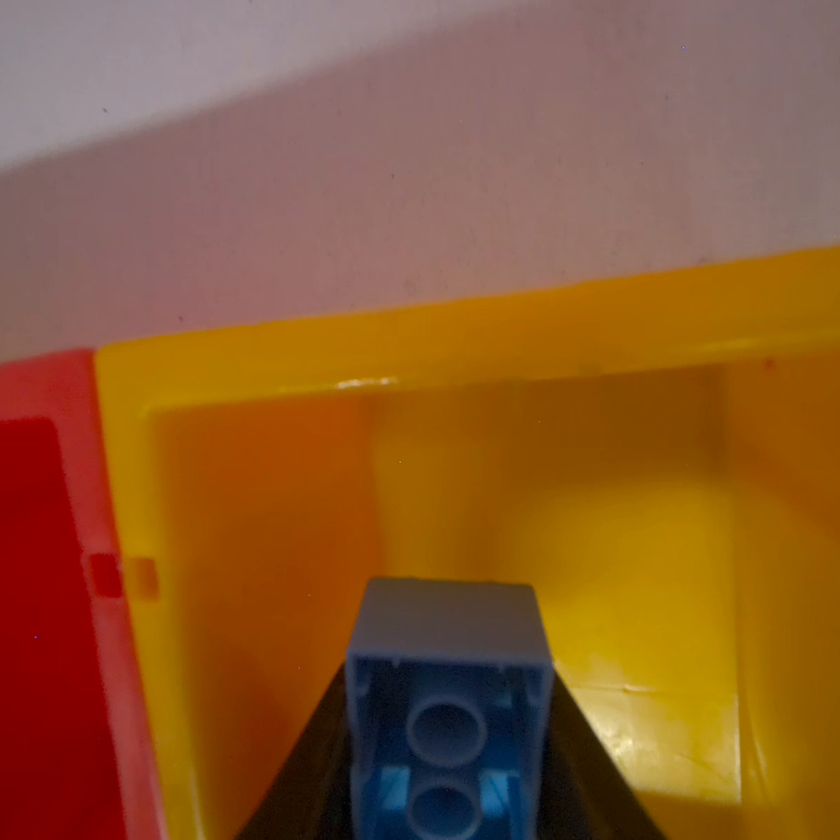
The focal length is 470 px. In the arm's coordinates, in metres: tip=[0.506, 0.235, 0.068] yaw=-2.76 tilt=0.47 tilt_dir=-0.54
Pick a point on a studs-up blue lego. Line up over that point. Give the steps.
Studs-up blue lego: pixel (449, 669)
Going straight down, the gripper lands at: (436, 686)
Offset right in the picture ≈ 0.007 m
Offset up in the picture ≈ 0.014 m
Picture right, in the arm's axes = (cos(yaw), sin(yaw)) = (cos(-2.76), sin(-2.76)) = (-0.928, -0.372)
Picture up, in the arm's axes = (-sin(yaw), cos(yaw)) = (0.372, -0.928)
Move = offset right × picture right + offset up × picture up = 0.007 × (-0.928, -0.372) + 0.014 × (0.372, -0.928) = (-0.001, -0.016) m
New position = tip + move = (0.506, 0.235) + (-0.001, -0.016) = (0.505, 0.219) m
Distance to move = √((-0.001)² + (-0.016)²) = 0.016 m
Lined up before the move (within 0.02 m)? 0.016 < 0.02, so yes
